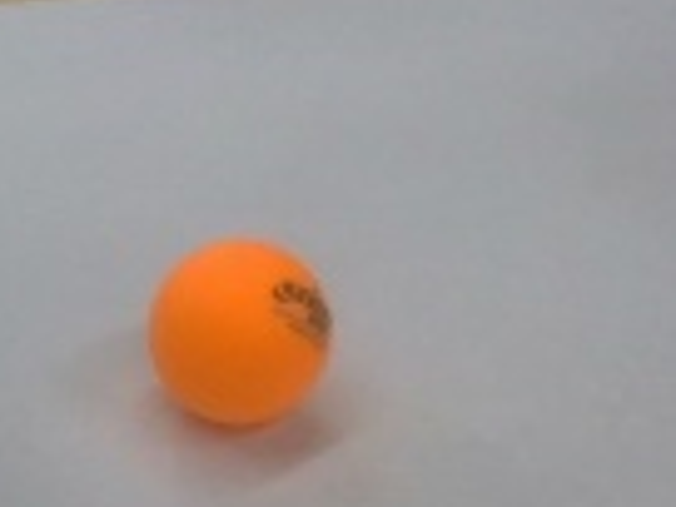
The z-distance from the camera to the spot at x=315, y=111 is 39.7 cm.
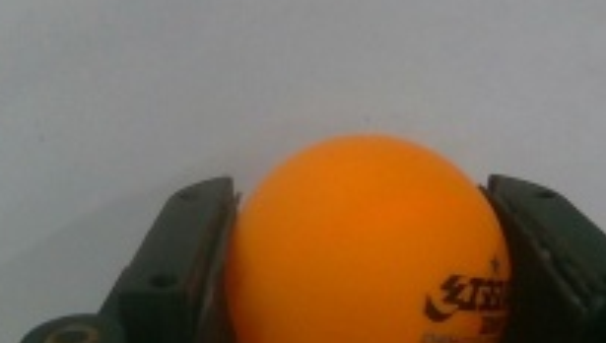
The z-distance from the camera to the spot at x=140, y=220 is 11.5 cm.
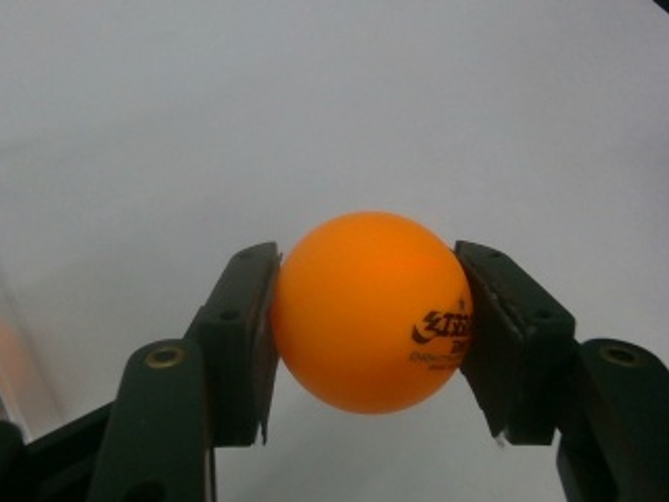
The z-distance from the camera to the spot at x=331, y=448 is 17.8 cm.
